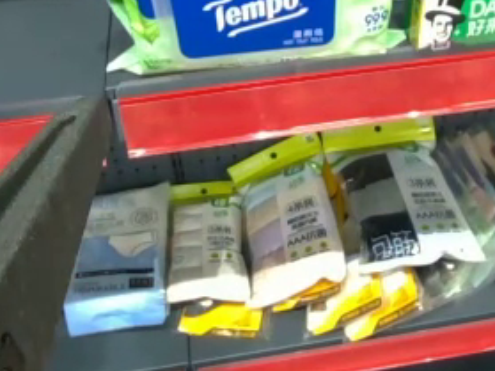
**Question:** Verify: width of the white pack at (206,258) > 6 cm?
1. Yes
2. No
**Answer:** 1

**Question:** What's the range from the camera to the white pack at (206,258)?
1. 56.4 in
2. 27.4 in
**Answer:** 2

